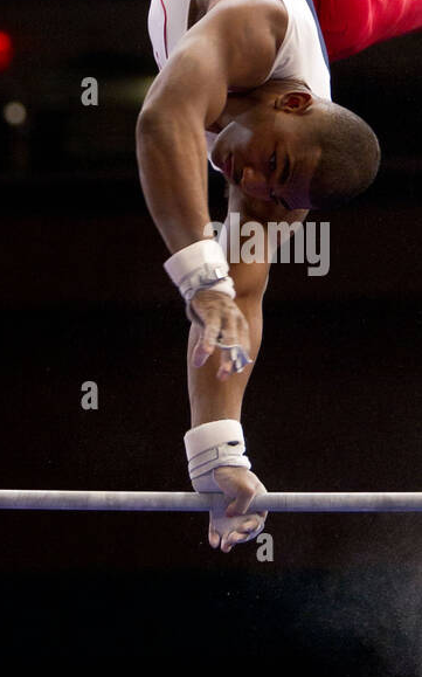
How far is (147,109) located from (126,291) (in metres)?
6.38

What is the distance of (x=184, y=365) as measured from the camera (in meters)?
11.2

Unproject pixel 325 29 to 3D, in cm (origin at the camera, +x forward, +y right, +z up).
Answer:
(633, 23, 61)

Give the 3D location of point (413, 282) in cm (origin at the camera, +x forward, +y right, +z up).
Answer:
(1114, 70, 20)

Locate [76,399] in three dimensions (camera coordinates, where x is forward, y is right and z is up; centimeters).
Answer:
(1133, -47, -21)

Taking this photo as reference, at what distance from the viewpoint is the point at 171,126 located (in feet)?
15.7

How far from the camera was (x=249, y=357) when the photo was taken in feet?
16.3

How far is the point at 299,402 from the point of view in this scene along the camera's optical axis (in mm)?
11320

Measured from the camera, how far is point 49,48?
38.8 feet

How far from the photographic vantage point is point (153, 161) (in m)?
4.79

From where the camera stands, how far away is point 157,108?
481 cm

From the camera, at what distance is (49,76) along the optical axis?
11829 mm

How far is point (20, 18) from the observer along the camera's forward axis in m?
11.7
